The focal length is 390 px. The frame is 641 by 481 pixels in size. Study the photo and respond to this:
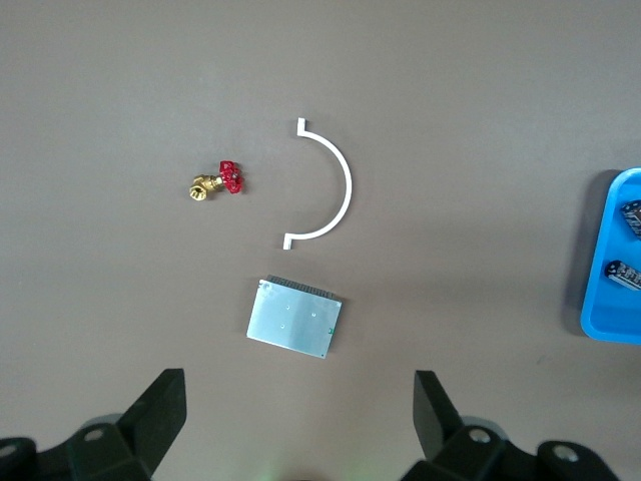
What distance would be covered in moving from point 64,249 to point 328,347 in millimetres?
463

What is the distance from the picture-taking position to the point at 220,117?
1.937 ft

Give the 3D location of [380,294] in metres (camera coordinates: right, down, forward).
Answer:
(0.091, 0.080, 0.629)

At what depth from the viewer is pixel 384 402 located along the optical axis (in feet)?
2.171

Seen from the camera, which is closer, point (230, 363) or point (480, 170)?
point (480, 170)

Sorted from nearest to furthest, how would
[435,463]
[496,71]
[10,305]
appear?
[435,463] < [496,71] < [10,305]

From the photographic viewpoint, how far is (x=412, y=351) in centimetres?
64.4

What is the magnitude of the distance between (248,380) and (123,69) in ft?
1.754

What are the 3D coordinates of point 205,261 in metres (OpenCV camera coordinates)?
(-0.192, 0.026, 0.631)

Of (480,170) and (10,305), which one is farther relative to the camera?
(10,305)

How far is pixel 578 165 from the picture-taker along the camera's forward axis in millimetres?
581

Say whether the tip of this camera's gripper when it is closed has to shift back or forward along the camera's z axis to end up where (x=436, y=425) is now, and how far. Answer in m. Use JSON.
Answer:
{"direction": "back", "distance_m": 0.047}

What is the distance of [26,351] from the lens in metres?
0.673

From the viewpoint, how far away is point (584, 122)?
0.570m

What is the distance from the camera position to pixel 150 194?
616mm

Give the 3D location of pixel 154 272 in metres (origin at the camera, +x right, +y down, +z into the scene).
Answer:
(-0.279, 0.045, 0.638)

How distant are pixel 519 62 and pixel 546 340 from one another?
0.434m

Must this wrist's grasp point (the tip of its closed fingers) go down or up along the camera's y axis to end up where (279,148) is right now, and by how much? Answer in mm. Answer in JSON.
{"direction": "up", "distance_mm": 209}

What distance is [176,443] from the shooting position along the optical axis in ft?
2.274

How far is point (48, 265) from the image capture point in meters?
0.644

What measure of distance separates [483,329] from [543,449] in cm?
57.8

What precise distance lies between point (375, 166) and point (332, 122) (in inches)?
3.66

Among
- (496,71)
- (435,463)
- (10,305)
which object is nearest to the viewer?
(435,463)

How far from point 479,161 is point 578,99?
16.5cm

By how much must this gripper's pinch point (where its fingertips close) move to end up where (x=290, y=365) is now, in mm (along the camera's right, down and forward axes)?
(-45, 142, 493)

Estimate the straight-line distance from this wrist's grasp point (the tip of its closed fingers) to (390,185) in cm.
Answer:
47.3

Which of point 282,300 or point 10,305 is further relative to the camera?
point 10,305
